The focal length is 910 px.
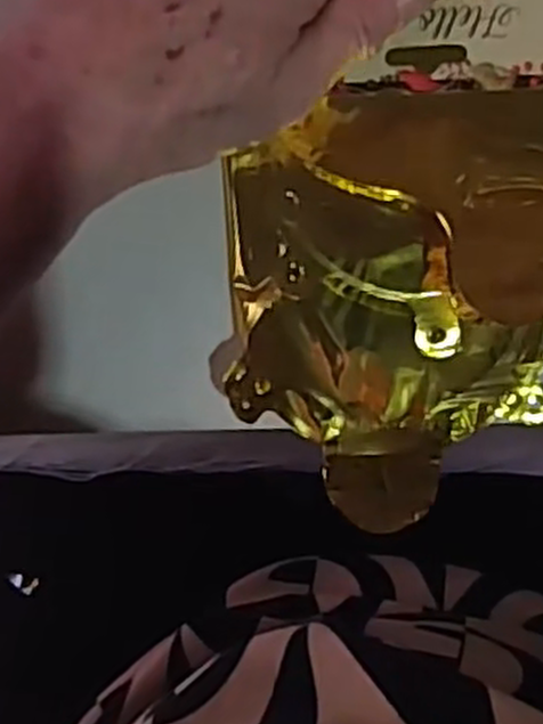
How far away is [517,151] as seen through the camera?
0.311 meters

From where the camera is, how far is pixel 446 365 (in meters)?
0.324

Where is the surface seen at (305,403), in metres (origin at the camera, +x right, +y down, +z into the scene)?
(0.013, 0.015, 0.326)

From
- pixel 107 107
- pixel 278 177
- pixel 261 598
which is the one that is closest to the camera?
pixel 107 107

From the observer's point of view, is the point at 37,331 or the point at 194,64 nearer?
the point at 194,64

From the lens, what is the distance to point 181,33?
278 millimetres

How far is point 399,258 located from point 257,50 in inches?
3.36

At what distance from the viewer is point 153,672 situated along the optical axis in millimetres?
400

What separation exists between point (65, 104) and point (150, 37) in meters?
0.033

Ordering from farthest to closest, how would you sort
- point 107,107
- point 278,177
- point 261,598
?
point 261,598 > point 278,177 > point 107,107

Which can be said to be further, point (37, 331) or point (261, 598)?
point (261, 598)

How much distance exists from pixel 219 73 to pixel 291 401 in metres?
0.113

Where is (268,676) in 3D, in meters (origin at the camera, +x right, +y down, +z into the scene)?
(0.000, 0.114, 0.330)

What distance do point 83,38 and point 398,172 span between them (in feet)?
0.364

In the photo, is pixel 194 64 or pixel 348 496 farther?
pixel 348 496

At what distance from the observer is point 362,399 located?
1.071ft

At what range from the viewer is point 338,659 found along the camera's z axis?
1.071 feet

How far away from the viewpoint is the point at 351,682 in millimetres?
319

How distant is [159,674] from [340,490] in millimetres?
134

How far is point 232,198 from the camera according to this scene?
320 millimetres

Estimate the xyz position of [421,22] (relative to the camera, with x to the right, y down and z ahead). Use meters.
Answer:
(0.052, -0.116, 0.311)

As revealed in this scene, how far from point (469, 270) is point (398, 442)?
0.224 feet

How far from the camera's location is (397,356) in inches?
12.77
